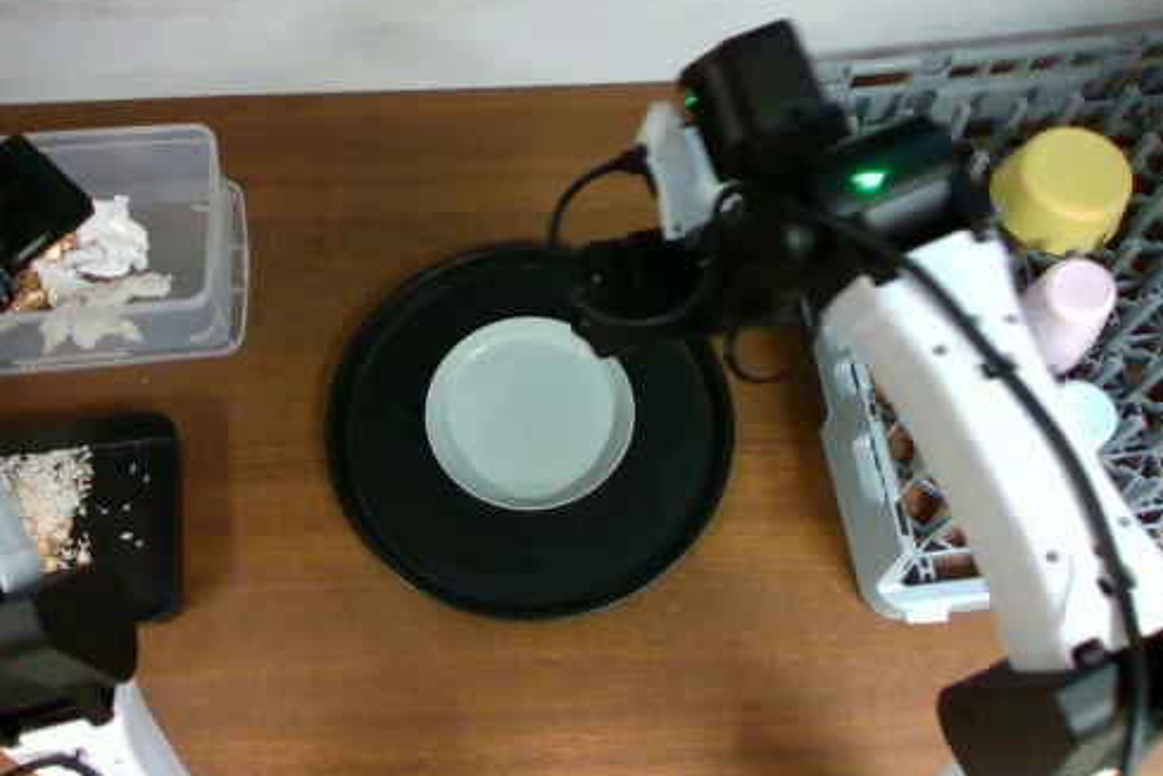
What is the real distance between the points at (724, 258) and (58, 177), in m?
0.400
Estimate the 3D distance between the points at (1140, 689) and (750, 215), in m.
0.269
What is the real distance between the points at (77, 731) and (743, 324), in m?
0.423
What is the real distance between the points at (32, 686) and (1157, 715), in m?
0.510
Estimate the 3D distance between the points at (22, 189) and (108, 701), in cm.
30.0
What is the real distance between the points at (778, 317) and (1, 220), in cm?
44.7
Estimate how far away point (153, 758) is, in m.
0.607
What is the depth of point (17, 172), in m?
0.628
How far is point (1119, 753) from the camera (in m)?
0.475
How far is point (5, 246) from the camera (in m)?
0.620
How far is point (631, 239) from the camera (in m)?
0.623
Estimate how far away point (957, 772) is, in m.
0.577
